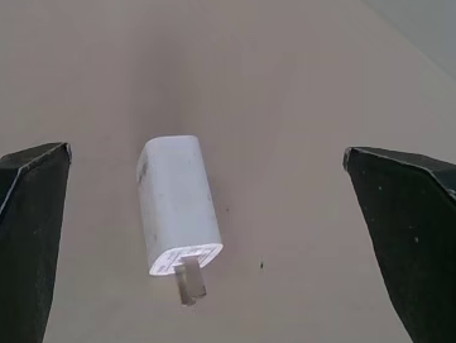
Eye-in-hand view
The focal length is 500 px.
In this image, the depth of the metal prongs is roughly 19.5 cm.
A grasp on the charger requires a jaw opening of about 2.9 cm.
From one end to the other, the charger is roughly 6.6 cm.
The image puts the charger at a depth of 18.9 cm.
Straight-line distance, the charger to the metal prongs: 3.1 cm.
